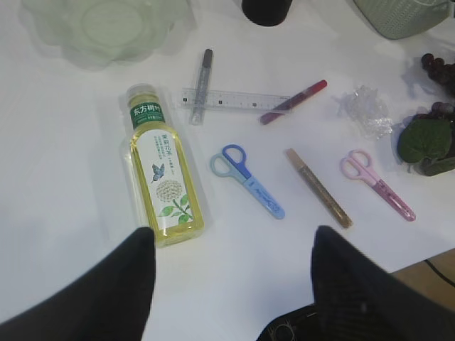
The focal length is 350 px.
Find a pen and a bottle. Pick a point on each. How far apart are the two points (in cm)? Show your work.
Pen: pixel (318, 188), depth ≈ 47.0 cm
Bottle: pixel (173, 209), depth ≈ 37.8 cm
Offset across the image ≈ 18.1 cm
Depth offset = 47.0 - 37.8 = 9.2 cm
Distance = sqrt(offset across the image^2 + depth offset^2) = sqrt(18.1^2 + 9.2^2) = 20.3 cm
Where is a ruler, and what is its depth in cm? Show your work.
Position in the image: (217, 99)
Opposite edges: (180, 97), (279, 105)
Apparent size = sqrt((279 - 180)^2 + (105 - 97)^2) = 99 px
Physical size ≈ 14.6 cm
Depth = focal length * physical size / apparent size = 350 * 14.6 / 99 = 51.6 cm
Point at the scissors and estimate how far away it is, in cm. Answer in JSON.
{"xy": [237, 170], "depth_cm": 46.7}
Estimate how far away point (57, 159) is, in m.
0.444
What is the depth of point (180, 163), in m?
0.403
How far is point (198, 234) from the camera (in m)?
0.410
